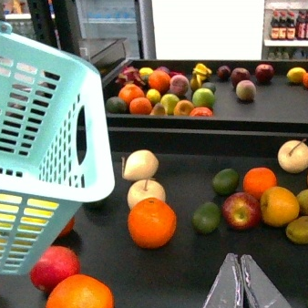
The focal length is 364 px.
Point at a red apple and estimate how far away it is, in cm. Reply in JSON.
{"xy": [240, 210], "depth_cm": 75.7}
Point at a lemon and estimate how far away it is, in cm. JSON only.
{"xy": [295, 75], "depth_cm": 178.2}
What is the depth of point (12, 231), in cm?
38.0
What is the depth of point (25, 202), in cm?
34.2
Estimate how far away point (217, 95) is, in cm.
165.1
